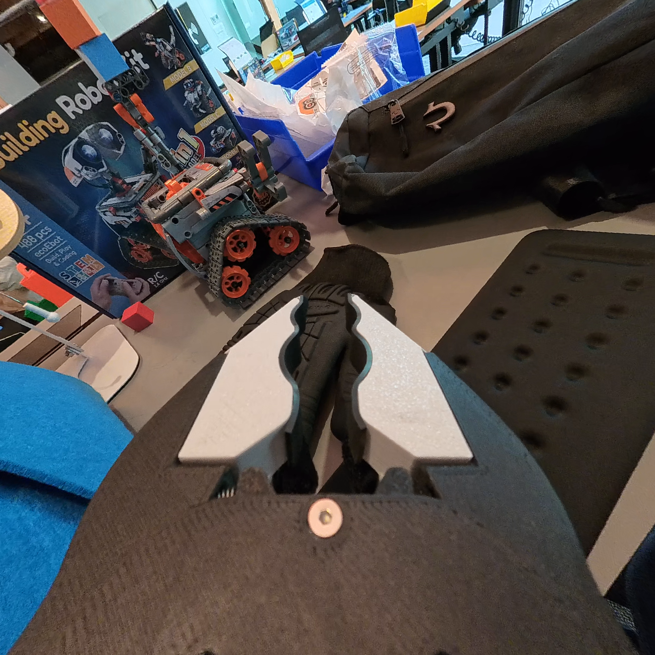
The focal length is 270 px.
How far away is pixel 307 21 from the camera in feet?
12.101

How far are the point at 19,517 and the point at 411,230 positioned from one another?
0.312m

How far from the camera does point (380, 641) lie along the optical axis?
0.037 meters

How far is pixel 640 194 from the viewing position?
19.4cm

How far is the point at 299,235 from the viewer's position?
1.065ft

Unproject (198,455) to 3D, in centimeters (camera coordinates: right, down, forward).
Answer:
(-3.0, 3.0, 6.3)

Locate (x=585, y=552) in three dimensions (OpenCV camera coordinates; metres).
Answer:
(0.099, 0.087, 0.106)

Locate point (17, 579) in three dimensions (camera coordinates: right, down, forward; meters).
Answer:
(-0.086, 0.070, 0.076)

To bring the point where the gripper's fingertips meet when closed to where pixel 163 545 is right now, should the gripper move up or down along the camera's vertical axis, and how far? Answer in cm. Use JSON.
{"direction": "down", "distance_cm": 5.2}

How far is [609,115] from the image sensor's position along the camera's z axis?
172 mm

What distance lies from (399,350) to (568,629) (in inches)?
2.64

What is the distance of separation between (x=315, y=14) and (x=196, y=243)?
17.203 ft

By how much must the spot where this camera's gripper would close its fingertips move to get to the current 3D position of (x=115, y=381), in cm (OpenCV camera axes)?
(-25.4, 8.0, 17.7)

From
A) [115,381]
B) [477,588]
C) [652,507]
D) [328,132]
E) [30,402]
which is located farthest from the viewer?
[328,132]

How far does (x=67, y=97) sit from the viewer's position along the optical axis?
0.288 meters

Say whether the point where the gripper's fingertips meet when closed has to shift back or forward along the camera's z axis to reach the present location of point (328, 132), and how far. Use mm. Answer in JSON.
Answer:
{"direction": "forward", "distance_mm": 249}

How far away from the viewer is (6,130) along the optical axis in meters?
0.281

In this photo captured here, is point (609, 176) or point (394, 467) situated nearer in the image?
point (394, 467)

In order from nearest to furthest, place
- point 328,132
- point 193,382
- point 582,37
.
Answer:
point 193,382 → point 582,37 → point 328,132

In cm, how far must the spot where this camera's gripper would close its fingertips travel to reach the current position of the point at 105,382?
33.5

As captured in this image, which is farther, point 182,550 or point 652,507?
point 652,507

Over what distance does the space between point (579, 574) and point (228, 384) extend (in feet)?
0.275

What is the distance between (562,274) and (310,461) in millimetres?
199

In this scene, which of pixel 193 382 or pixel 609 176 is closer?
pixel 193 382

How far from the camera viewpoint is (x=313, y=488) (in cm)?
17.5

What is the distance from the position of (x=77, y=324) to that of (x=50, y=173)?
0.883ft

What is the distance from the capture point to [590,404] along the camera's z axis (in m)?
0.126
